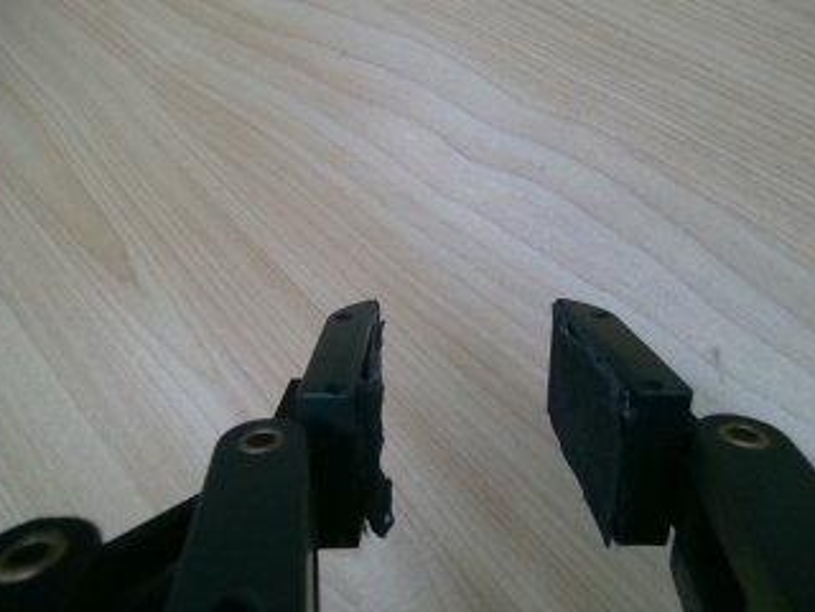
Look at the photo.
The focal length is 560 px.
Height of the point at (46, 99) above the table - 0.0 cm
